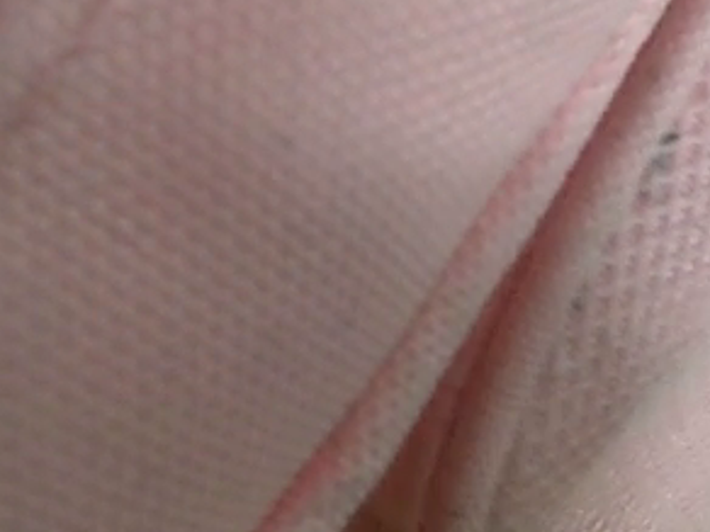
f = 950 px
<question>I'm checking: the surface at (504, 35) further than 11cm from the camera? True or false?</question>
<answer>False</answer>
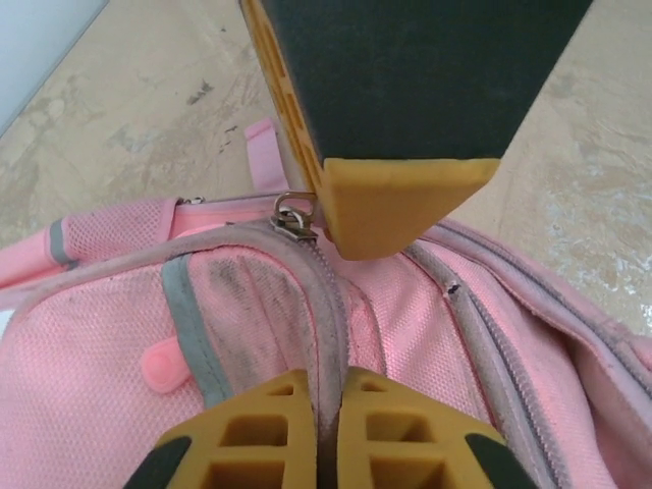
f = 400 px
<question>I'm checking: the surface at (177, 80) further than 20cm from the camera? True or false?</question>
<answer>True</answer>
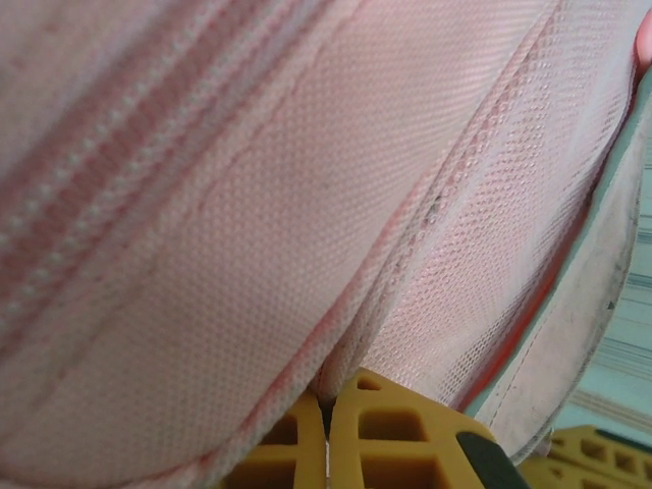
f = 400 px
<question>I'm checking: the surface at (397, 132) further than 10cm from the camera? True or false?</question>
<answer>False</answer>
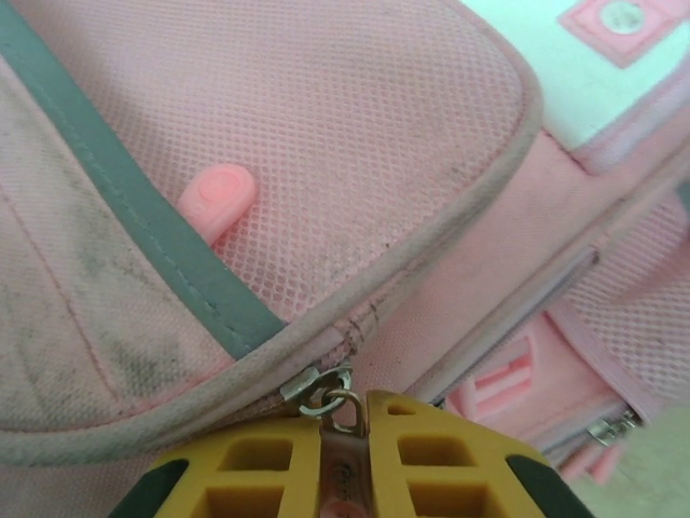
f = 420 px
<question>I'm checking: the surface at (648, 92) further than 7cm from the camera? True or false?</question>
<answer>True</answer>
